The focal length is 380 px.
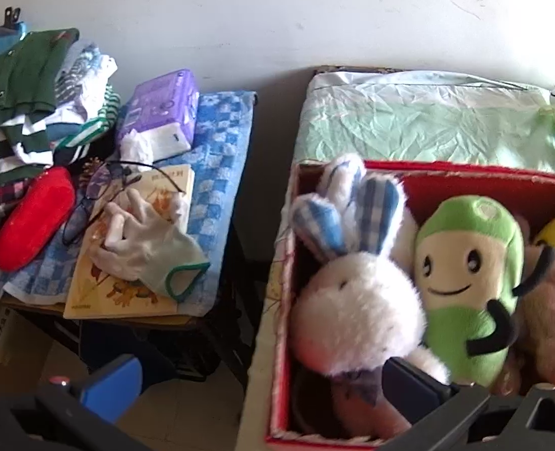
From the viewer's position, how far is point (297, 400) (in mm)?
235

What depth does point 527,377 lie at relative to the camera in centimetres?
20.3

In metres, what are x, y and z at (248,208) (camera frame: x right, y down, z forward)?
(-0.075, -0.044, 0.976)

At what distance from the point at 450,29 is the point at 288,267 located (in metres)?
0.57

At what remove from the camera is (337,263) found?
224 millimetres

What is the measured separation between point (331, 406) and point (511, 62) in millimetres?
670

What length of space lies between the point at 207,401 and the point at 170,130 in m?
0.79

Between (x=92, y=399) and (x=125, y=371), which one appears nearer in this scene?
(x=92, y=399)

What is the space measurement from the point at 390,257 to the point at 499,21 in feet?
1.84

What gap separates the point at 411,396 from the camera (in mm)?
106

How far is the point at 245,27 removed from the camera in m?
0.61

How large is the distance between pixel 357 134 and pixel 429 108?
0.449ft

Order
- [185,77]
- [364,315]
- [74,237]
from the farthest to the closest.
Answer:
1. [185,77]
2. [74,237]
3. [364,315]

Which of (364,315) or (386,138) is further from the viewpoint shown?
(386,138)

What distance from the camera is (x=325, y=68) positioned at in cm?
64.1

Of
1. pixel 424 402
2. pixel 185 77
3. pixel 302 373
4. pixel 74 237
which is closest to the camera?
pixel 424 402

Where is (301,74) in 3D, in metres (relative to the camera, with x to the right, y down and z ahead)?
(0.045, -0.286, 0.671)

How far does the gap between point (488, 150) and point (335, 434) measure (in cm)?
42.9

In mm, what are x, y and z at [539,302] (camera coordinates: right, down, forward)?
(180, 47, 208)

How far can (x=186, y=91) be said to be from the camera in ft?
1.81

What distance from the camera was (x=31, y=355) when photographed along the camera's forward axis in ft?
3.55

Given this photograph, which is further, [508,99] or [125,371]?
[508,99]

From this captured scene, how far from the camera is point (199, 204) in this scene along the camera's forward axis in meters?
0.47
